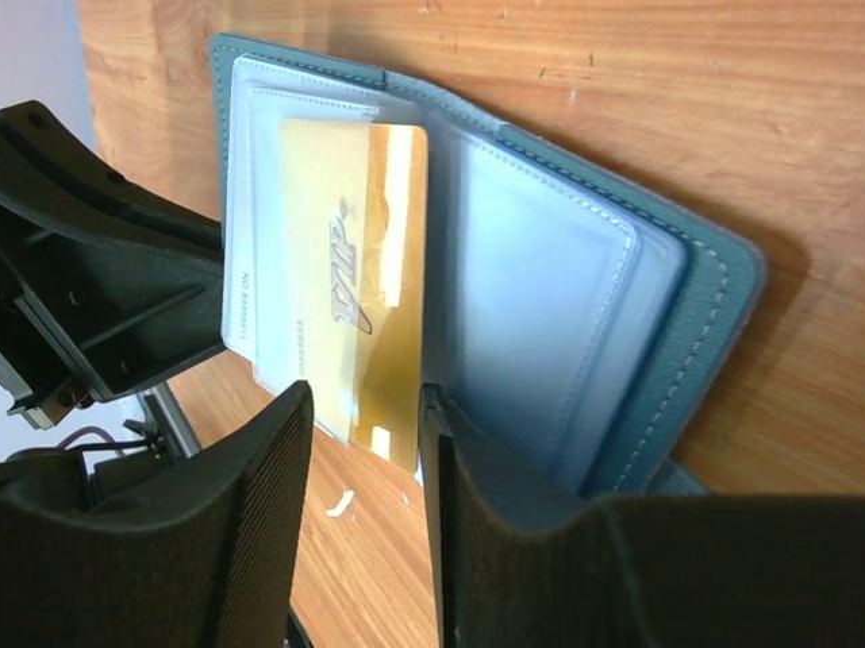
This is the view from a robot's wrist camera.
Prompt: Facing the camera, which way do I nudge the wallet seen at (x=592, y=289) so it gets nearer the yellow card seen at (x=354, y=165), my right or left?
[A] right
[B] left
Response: A

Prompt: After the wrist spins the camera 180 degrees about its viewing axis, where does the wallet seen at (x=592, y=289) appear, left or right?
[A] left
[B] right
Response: A

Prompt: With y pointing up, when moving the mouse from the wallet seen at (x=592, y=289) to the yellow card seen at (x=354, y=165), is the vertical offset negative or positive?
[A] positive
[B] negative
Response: A

